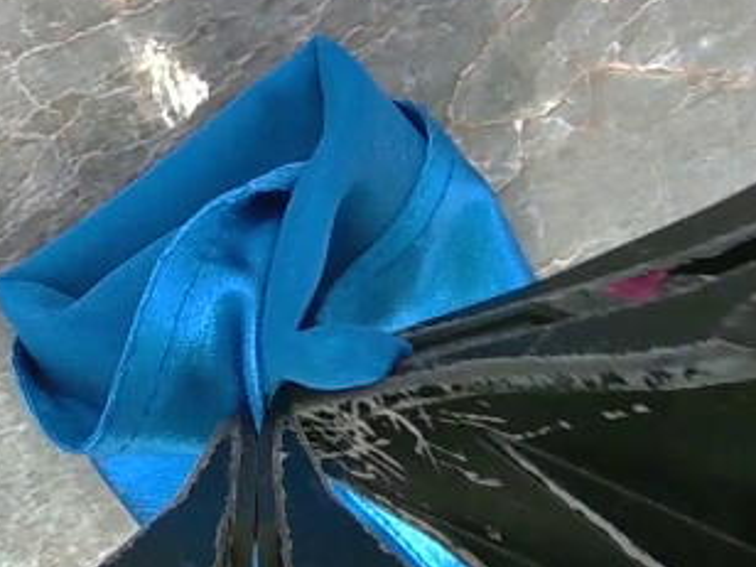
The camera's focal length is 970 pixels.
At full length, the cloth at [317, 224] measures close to 3.1in.
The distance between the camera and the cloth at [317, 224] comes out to 5.5in.
